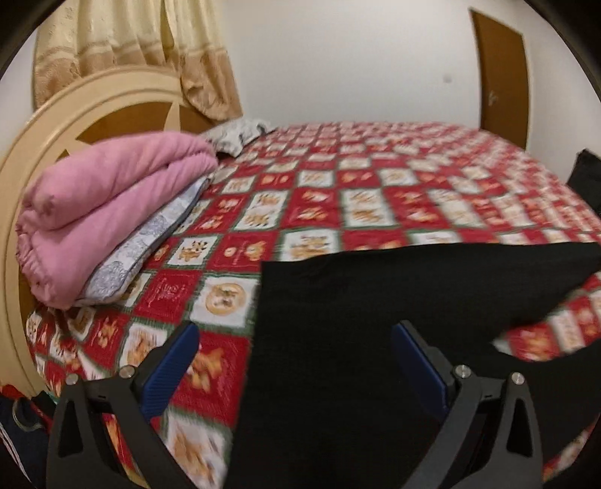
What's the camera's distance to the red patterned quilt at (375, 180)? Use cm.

~47.4 cm.

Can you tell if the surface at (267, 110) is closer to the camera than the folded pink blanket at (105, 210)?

No.

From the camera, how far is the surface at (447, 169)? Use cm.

~51.7 cm.

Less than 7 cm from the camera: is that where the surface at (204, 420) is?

No.

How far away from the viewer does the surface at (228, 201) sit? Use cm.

~50.2 cm.

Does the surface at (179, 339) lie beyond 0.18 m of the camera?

No.

